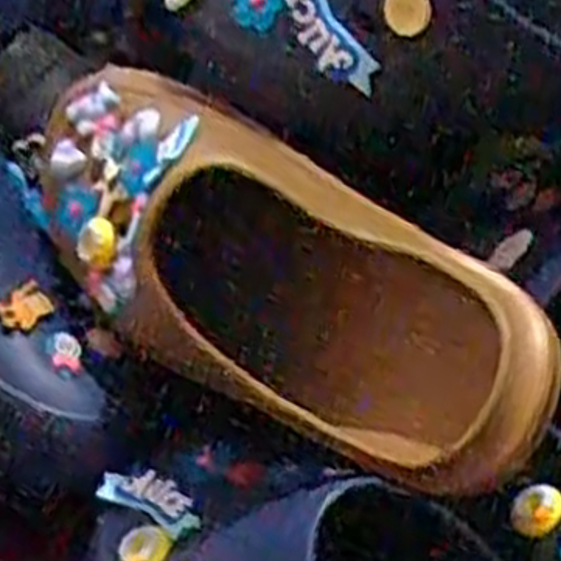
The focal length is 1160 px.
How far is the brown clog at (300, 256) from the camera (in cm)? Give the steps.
Endpoints: (43, 141), (541, 443)
Physical size ≈ 25.1 cm
Apparent size = √((541 − 43)² + (443 − 141)²) = 582 px
Depth = focal length × physical size ÷ apparent size = 1160 × 25.1 ÷ 582 = 50.0 cm
